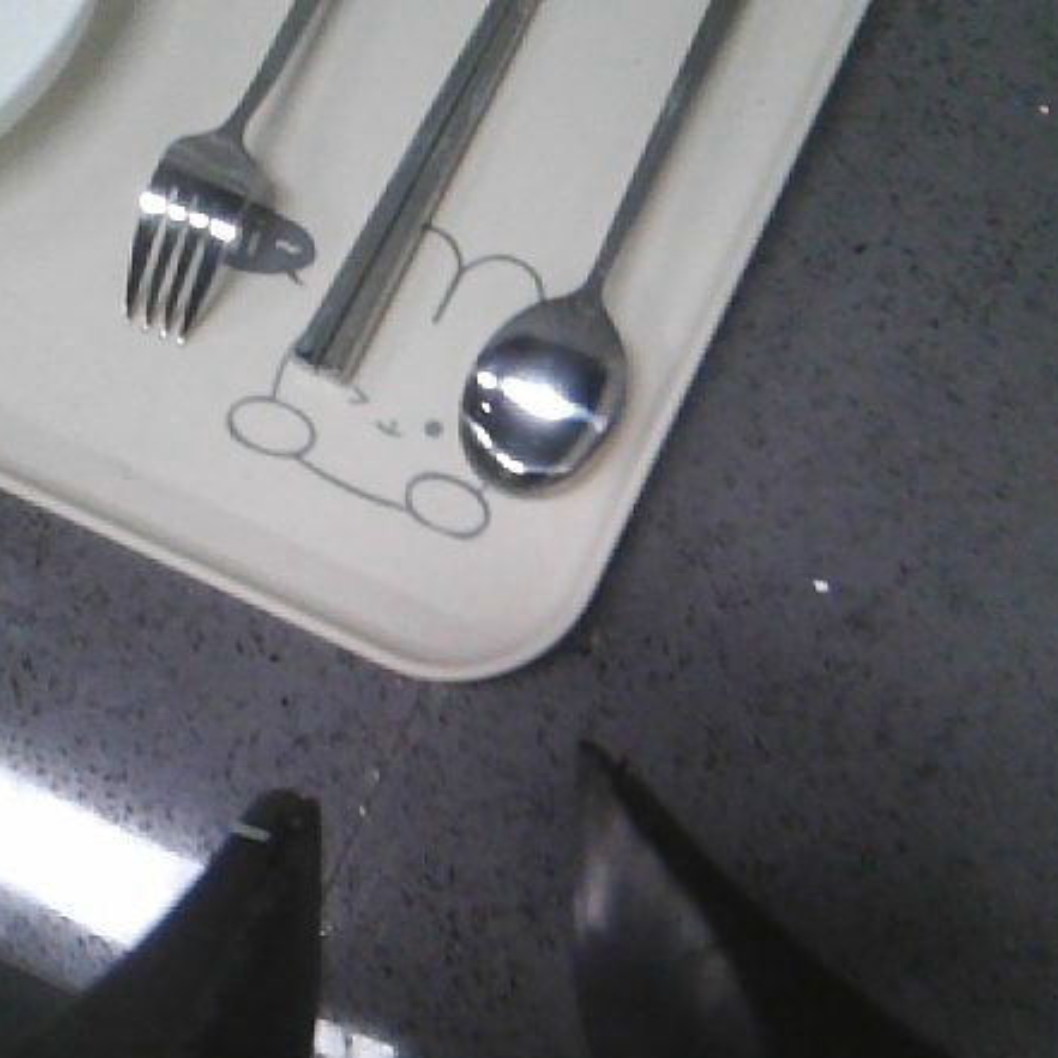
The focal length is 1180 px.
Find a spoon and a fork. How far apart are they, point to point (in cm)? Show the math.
Spoon: pixel (543, 401), depth ~ 27.5 cm
Fork: pixel (207, 185), depth ~ 28.6 cm
Gap in the image plane ~ 9.6 cm
Depth gap = 28.6 - 27.5 = 1.1 cm
Straight-line distance = sqrt(gap in the image plane**2 + depth gap**2) = sqrt(9.6**2 + 1.1**2) = 9.7 cm
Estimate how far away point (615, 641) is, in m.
0.27
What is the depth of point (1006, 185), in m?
0.29
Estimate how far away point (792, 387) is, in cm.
28.4
